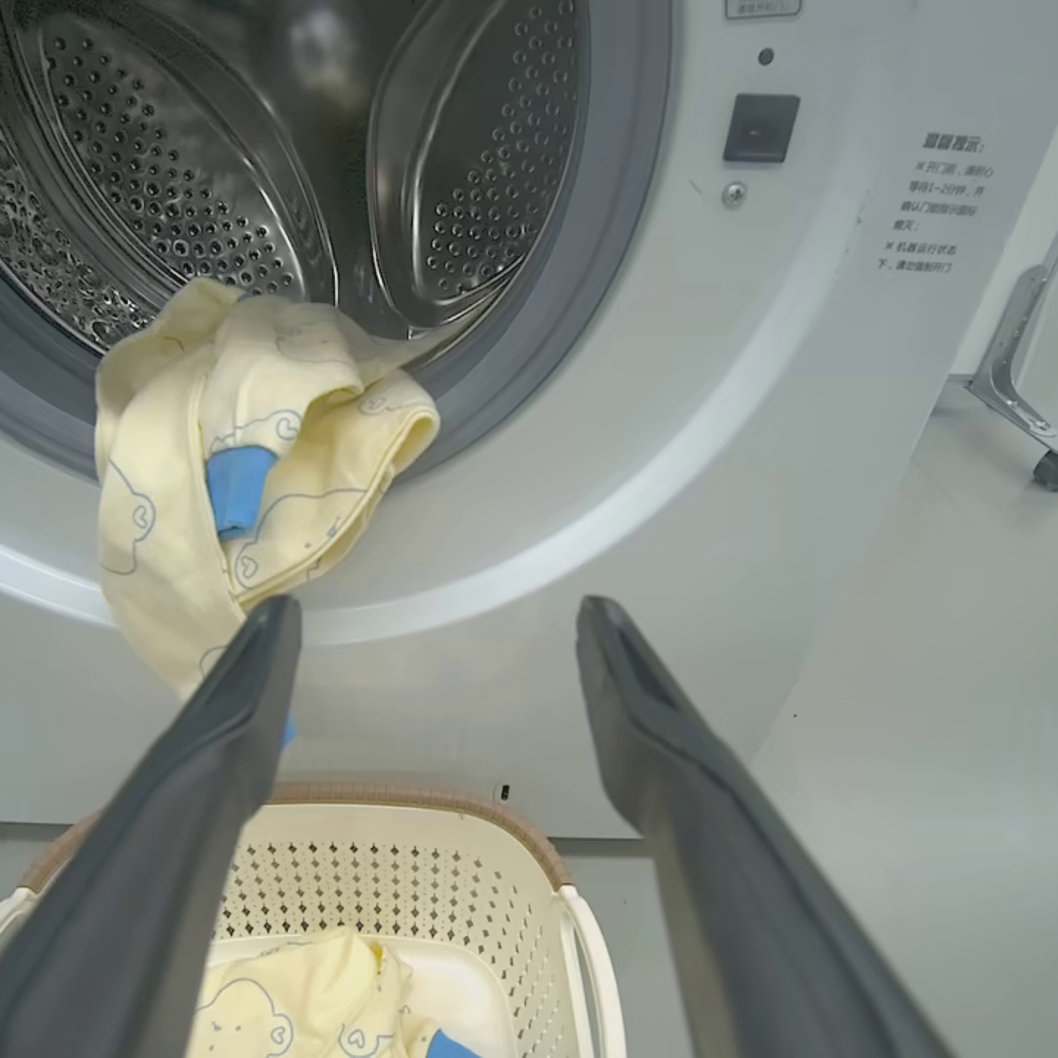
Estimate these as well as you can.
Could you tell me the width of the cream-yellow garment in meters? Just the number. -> 0.163
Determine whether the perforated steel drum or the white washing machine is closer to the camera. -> white washing machine
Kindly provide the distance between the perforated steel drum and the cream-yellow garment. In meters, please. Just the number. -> 0.411
